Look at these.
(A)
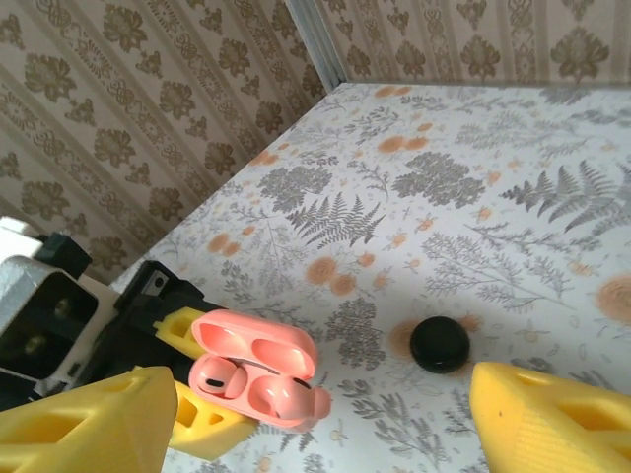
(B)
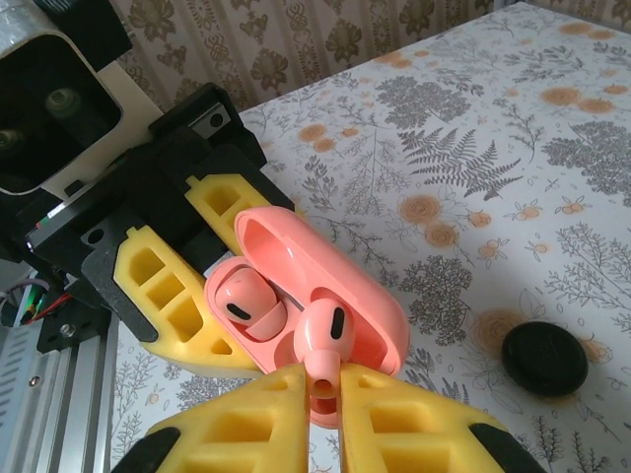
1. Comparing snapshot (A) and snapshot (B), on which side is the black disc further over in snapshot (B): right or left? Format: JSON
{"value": "right"}
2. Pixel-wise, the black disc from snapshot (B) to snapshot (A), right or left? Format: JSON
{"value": "left"}
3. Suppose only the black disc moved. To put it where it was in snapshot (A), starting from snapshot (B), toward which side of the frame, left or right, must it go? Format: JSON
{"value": "left"}
